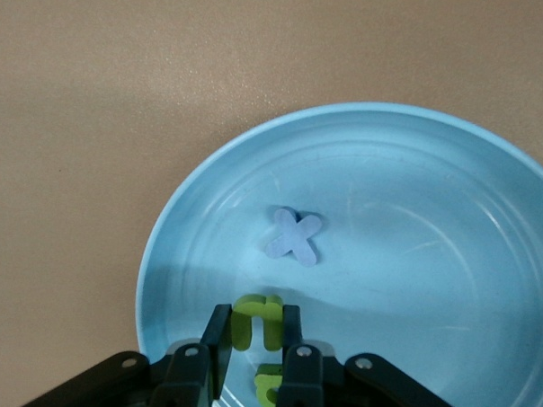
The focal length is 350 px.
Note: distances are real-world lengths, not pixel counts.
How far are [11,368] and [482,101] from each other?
0.299 meters

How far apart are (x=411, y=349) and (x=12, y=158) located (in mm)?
231

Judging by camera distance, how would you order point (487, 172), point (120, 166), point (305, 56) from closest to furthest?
point (487, 172)
point (305, 56)
point (120, 166)

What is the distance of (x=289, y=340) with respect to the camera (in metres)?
0.129

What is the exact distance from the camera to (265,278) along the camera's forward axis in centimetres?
17.3

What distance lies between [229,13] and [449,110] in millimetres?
108

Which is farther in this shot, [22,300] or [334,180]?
[22,300]

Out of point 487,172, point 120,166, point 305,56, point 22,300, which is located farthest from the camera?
point 22,300

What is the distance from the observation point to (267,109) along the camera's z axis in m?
0.164

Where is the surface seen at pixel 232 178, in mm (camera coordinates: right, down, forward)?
(-18, -11, 158)

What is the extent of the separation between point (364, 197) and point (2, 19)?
20.0 centimetres

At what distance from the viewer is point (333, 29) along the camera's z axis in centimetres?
15.4

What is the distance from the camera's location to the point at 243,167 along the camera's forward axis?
0.156m

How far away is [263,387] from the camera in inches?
6.94

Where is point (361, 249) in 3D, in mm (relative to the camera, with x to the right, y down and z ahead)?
(43, 22, 163)

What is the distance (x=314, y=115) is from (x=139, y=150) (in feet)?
0.309

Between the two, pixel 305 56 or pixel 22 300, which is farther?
pixel 22 300

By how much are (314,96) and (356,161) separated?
36 millimetres

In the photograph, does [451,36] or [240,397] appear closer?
[451,36]

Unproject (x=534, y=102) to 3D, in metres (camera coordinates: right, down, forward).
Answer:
(0.112, -0.043, 0.145)

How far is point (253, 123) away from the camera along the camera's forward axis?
166 millimetres

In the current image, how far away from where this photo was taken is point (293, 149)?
0.154 metres

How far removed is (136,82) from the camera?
172mm
